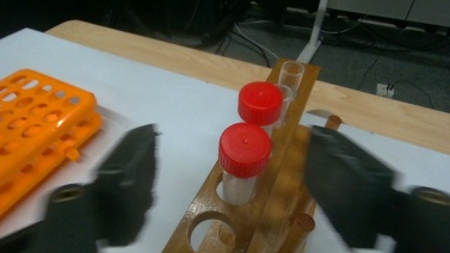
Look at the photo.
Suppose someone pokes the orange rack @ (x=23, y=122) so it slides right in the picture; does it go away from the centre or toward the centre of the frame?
toward the centre
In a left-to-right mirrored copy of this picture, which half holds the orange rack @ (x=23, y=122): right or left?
right
